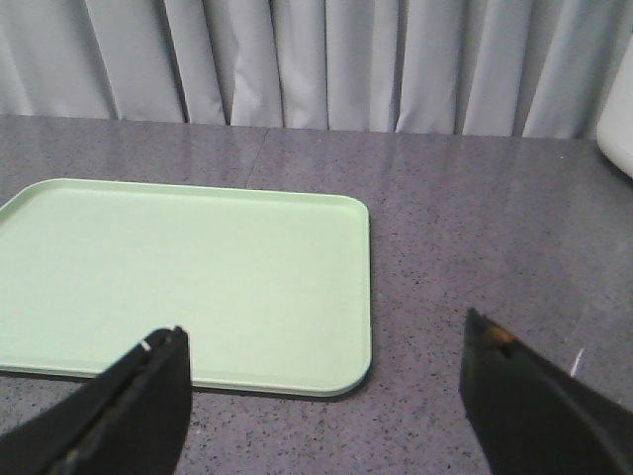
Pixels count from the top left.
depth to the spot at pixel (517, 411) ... 8.7 centimetres
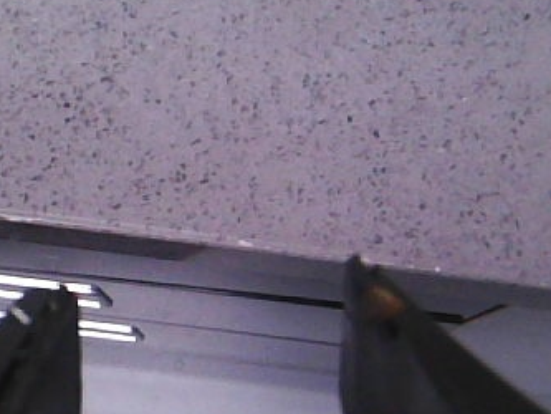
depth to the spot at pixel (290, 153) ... 27.6 centimetres
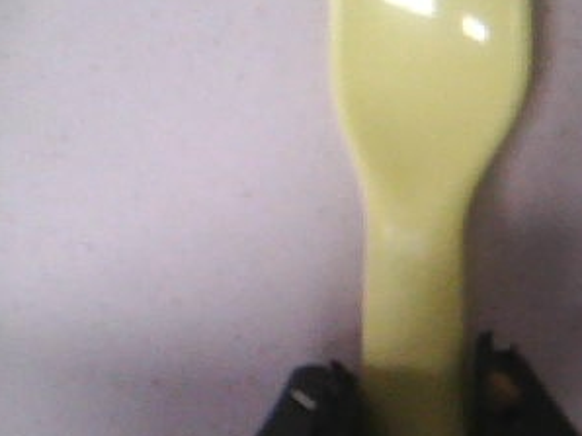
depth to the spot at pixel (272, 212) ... 12.7 centimetres
